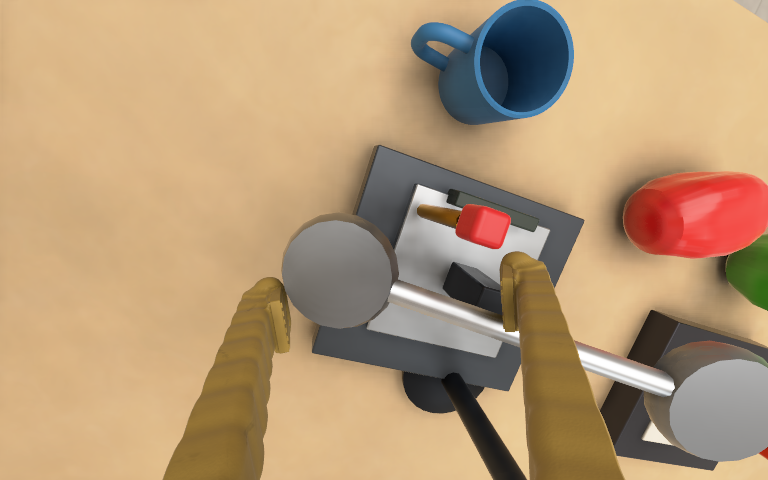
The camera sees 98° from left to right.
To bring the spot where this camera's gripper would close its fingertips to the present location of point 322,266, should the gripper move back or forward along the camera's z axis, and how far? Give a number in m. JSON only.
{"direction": "back", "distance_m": 0.025}

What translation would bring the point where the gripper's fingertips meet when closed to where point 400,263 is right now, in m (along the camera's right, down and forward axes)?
(0.009, -0.015, 0.068)

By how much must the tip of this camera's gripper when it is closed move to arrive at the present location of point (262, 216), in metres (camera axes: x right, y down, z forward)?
(-0.115, -0.057, 0.072)

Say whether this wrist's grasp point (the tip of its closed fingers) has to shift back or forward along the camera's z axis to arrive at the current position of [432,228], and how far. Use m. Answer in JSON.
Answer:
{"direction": "forward", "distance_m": 0.066}

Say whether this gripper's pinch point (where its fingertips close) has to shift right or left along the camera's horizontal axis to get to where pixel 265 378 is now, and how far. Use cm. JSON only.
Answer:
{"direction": "left", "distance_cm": 5.7}

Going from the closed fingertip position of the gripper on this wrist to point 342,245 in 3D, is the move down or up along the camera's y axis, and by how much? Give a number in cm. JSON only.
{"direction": "up", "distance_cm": 3.3}

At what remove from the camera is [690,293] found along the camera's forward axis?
1.360ft

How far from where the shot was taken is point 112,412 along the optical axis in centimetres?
32.0

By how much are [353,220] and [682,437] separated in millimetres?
242

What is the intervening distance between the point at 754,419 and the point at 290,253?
0.30 meters

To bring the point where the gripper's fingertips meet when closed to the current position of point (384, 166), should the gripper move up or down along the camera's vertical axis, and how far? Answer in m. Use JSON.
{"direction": "up", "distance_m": 0.098}

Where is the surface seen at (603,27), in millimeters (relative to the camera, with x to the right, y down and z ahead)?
(206, -200, 317)

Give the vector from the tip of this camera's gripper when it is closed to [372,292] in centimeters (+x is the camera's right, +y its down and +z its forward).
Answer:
(-1.3, -0.4, -2.5)

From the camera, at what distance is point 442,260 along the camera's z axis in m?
0.31

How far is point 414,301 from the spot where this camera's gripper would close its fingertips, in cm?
2.7

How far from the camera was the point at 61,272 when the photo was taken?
284 mm

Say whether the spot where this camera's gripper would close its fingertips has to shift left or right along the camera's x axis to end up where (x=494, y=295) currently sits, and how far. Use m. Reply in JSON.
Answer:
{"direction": "right", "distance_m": 0.076}

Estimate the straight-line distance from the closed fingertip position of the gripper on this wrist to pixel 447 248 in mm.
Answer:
94

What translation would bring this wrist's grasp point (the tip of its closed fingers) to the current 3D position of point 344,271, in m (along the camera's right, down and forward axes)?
(-0.030, -0.017, -0.025)
